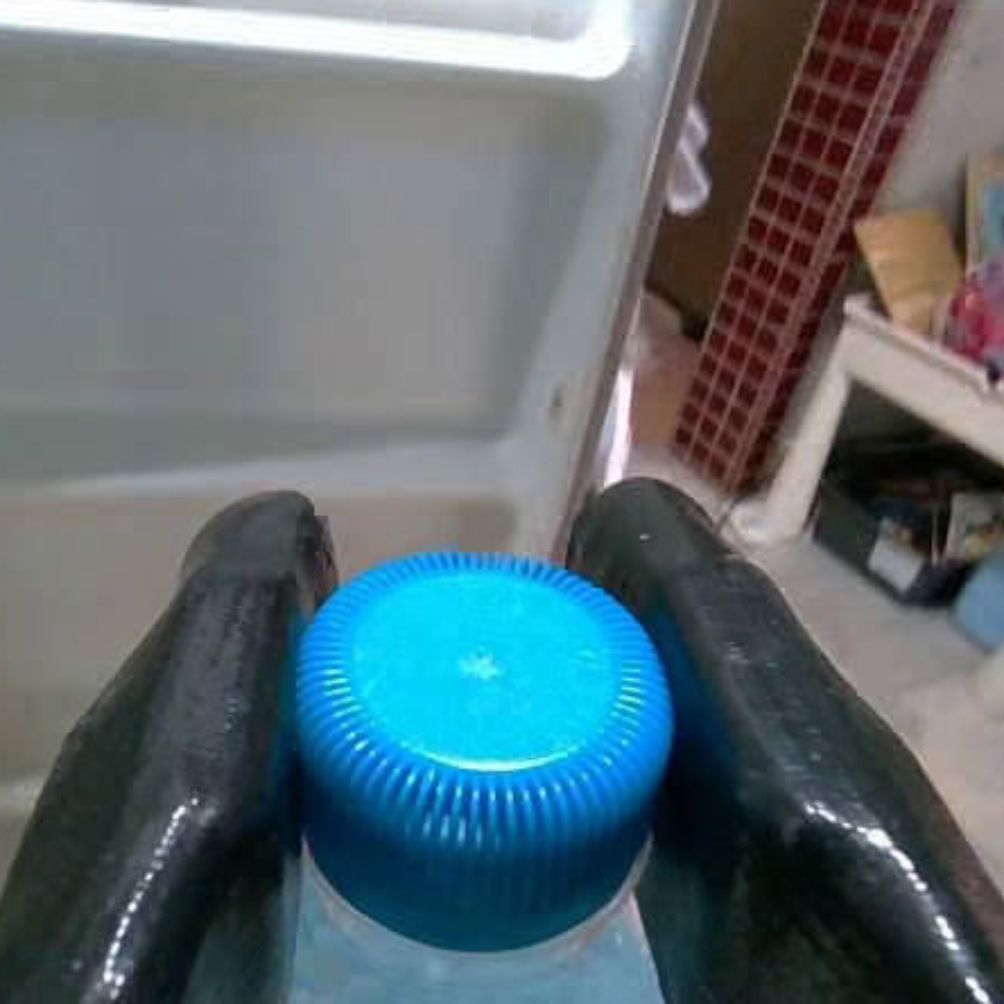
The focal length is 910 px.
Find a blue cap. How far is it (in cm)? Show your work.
Pixel: (485, 711)
Edge pixels: (483, 555), (483, 948)
Size in the image = 948 - 555 = 393 px
True size ≈ 3.1 cm
Depth = focal length * true size / size in the image = 910 * 3.1 / 393 = 7.2 cm
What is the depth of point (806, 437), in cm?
146.5
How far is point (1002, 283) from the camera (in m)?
1.22
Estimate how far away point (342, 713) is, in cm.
6.7
